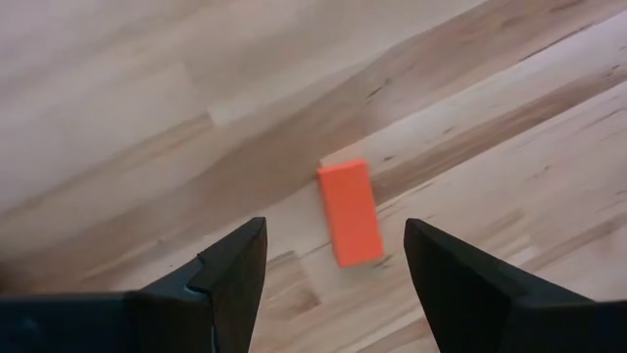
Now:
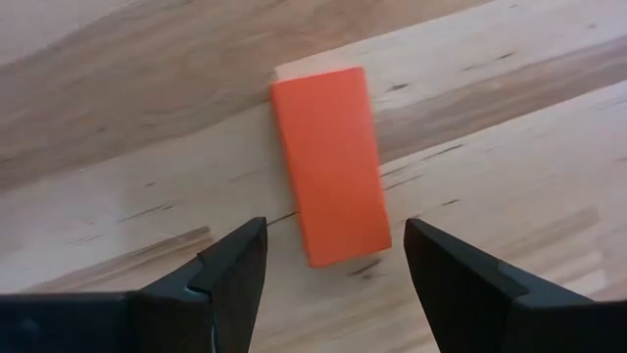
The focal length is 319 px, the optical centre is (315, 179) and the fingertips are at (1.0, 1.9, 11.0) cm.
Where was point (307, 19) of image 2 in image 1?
[335, 130]
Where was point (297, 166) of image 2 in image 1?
[336, 215]
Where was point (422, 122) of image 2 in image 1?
[404, 175]
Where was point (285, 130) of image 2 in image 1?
[330, 197]
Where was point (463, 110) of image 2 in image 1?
[428, 164]
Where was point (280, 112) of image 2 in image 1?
[323, 185]
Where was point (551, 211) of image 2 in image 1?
[491, 215]
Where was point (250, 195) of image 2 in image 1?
[308, 230]
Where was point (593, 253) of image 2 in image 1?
[523, 236]
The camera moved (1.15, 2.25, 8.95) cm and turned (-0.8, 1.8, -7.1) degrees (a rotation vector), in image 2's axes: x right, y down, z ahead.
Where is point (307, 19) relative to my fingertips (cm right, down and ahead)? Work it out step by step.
In image 1: (335, 130)
Lens distortion: small
Corrected for the turn = (335, 130) rotated by (0.8, -1.8, 7.1) degrees = (331, 128)
Shift in y = 128 - 19 = 109 px
Pixels from centre = 128 - 179 = -51 px
Depth = (focal length · move down - pixels from centre · move ahead) / shift = (319 · 2.25 - (-51) · 8.95) / 109 = (717.75 - (-456.45)) / 109 = 1174.2 / 109 = 10.8 cm
Right of the camera = (x - centre x) · depth / focal length = (307 - 315) · 10.8 / 319 = -0.3 cm
Down from the camera = (y - centre y) · depth / focal length = (19 - 179) · 10.8 / 319 = -5.4 cm
From the fingertips = (right, down, depth) - fingertips = (-0.3, -5.4, 10.8) - (1.0, 1.9, 11.0) = (-1.3, -7.3, -0.2) cm
Between the fingers? no
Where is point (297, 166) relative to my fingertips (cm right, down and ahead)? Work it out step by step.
In image 1: (336, 215)
Lens distortion: small
Corrected for the turn = (336, 215) rotated by (0.8, -1.8, 7.1) degrees = (322, 212)
Shift in y = 212 - 166 = 46 px
Pixels from centre = 212 - 179 = 33 px
Depth = (focal length · move down - pixels from centre · move ahead) / shift = (319 · 2.25 - 33 · 8.95) / 46 = (717.75 - 295.35) / 46 = 422.4 / 46 = 9.2 cm
Right of the camera = (x - centre x) · depth / focal length = (297 - 315) · 9.2 / 319 = -0.5 cm
Down from the camera = (y - centre y) · depth / focal length = (166 - 179) · 9.2 / 319 = -0.4 cm
From the fingertips = (right, down, depth) - fingertips = (-0.5, -0.4, 9.2) - (1.0, 1.9, 11.0) = (-1.5, -2.3, -1.8) cm
Between the fingers? no
